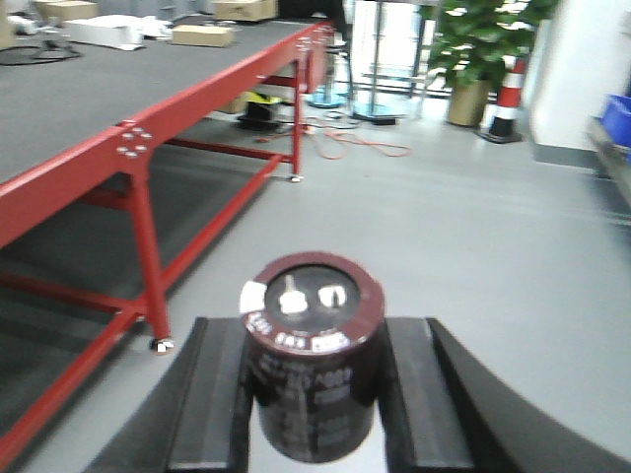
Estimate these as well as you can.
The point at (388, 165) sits 292 cm from the camera.
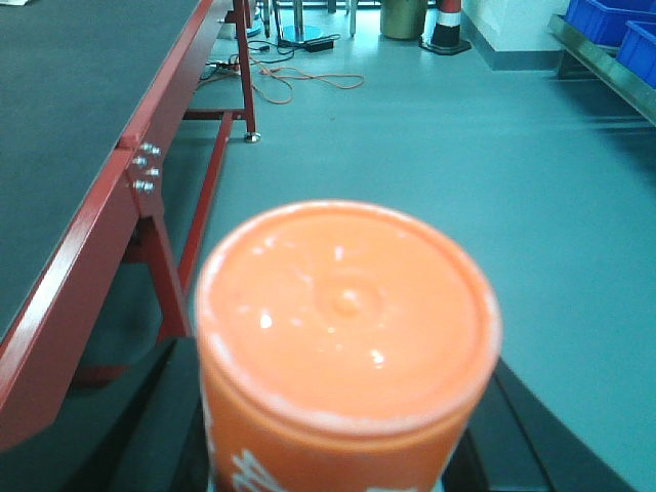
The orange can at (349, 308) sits 8 cm from the camera.
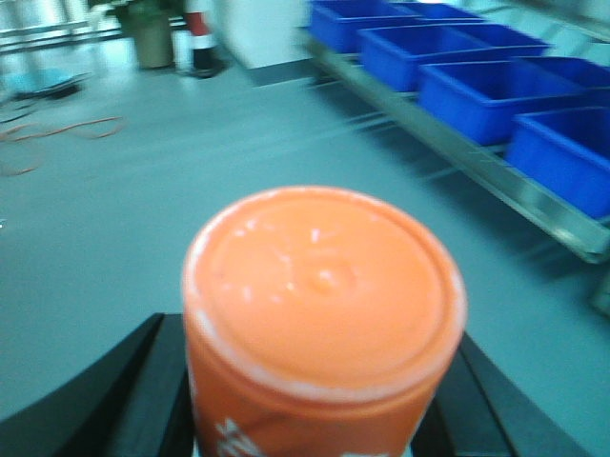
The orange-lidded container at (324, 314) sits 9 cm from the camera.
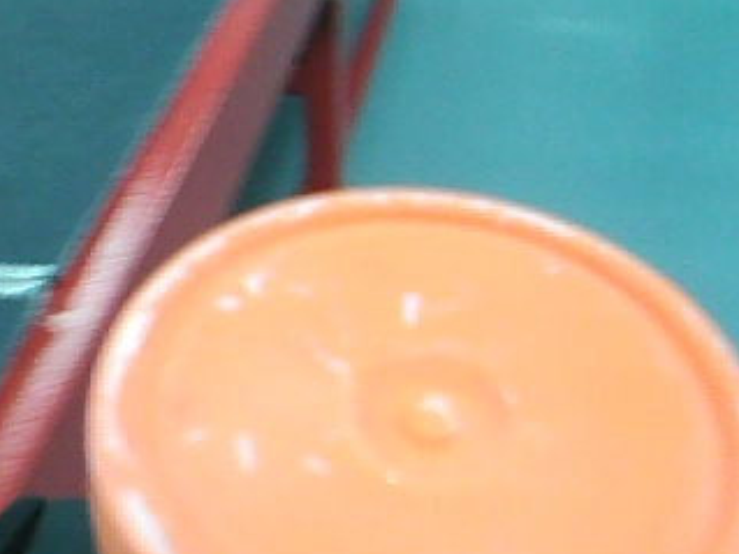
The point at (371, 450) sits 8 cm from the camera.
